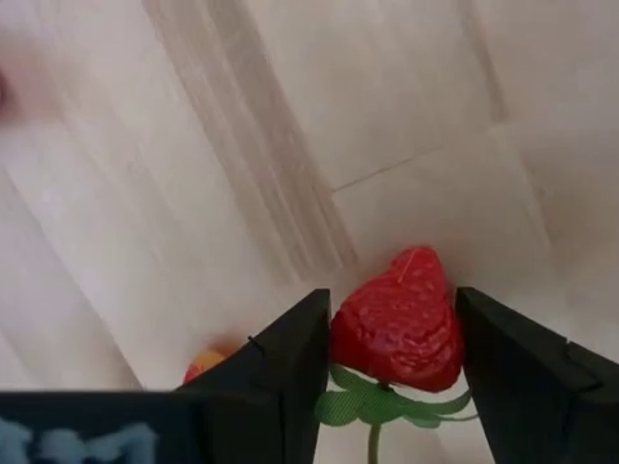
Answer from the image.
* **the small red strawberry at pixel column 395, row 324 camera depth (cm):** 8.9
* **the small red strawberry at pixel column 395, row 324 measured width (cm):** 2.7
